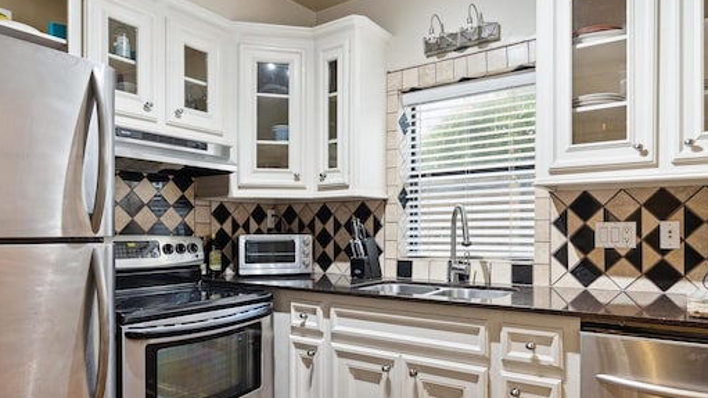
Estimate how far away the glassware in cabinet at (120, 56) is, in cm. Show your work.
Endpoints: (122, 21), (123, 92)
True size ≈ 30.6 cm
Size in pixels = √((123 − 122)² + (92 − 21)²) = 71 px
Focal length ≈ 480 px
Depth = focal length × true size / size in pixels = 480 × 30.6 / 71 = 206.9 cm
